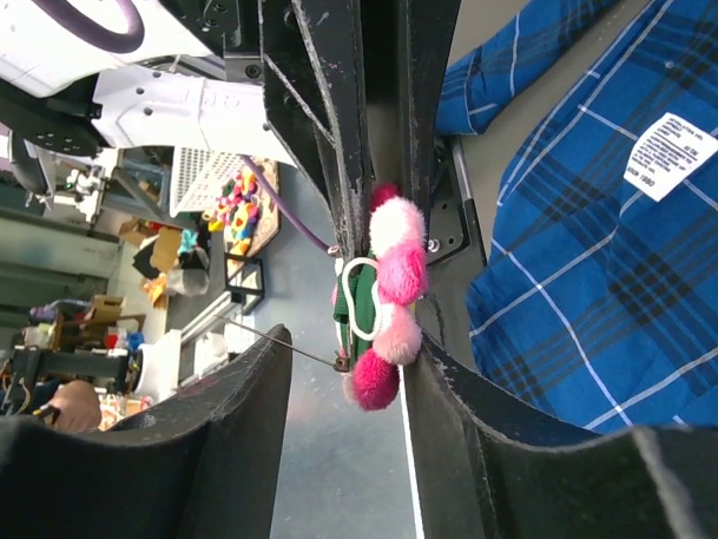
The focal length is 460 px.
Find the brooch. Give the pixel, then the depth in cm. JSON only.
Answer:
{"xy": [388, 294], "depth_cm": 11.3}

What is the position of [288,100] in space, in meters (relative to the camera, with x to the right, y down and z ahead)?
(-0.025, -0.060, 0.164)

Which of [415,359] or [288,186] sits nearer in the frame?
[415,359]

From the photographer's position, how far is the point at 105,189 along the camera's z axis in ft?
10.31

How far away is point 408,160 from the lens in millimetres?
128

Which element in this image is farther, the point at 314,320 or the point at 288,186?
the point at 288,186

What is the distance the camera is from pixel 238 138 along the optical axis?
1.323ft

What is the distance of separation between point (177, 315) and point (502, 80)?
12.318 feet

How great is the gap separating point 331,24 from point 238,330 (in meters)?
0.78

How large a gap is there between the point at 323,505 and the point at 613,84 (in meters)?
0.52

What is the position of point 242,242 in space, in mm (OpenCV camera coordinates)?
(-210, -49, 831)

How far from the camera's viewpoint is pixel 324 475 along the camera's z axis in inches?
21.59

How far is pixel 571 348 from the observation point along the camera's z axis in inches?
13.51

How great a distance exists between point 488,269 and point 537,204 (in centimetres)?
7.0

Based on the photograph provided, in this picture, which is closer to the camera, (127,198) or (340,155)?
(340,155)

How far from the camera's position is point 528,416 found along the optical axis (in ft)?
0.26

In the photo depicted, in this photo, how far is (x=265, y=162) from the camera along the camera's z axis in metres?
0.85

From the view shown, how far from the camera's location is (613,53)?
360 mm
